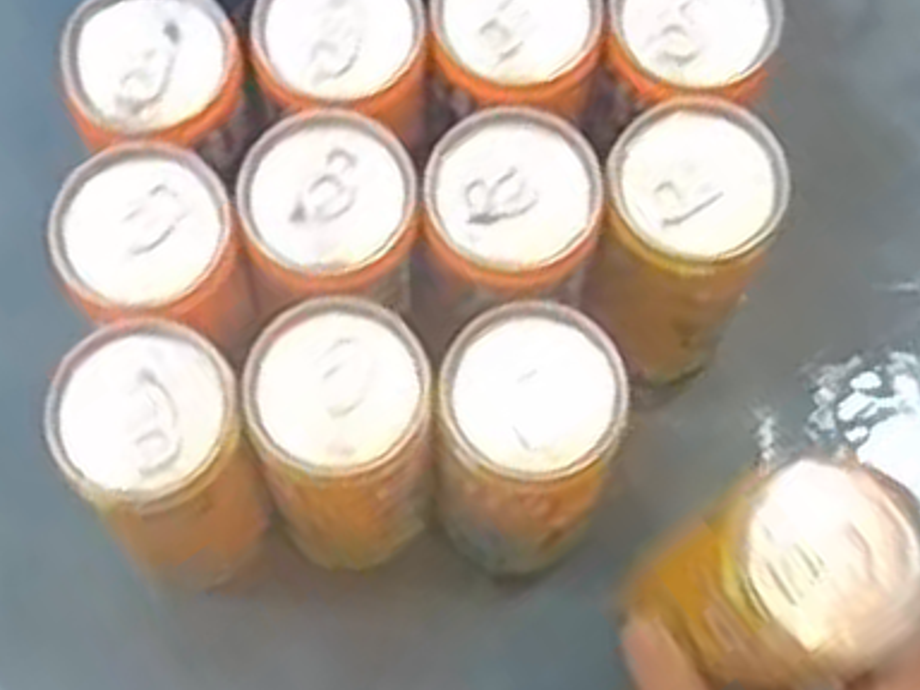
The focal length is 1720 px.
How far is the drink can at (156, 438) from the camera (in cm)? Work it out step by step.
Edges: (161, 320), (161, 584)
Physical size ≈ 8.7 cm
Size in the image = 584 − 320 = 264 px
Distance = focal length × physical size / size in the image = 1720 × 8.7 / 264 = 56.7 cm
